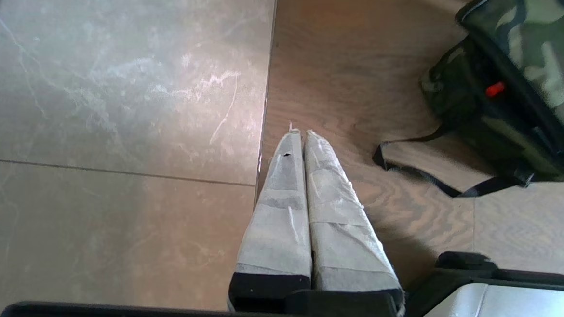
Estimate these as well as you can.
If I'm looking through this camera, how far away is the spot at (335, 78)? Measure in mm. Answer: 633 millimeters
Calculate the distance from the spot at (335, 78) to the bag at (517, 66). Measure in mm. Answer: 298 millimeters
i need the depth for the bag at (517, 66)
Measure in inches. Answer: 19 inches
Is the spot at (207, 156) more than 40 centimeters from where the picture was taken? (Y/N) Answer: Y
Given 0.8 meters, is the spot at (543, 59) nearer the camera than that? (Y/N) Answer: Y
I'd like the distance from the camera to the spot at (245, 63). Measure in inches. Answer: 25 inches
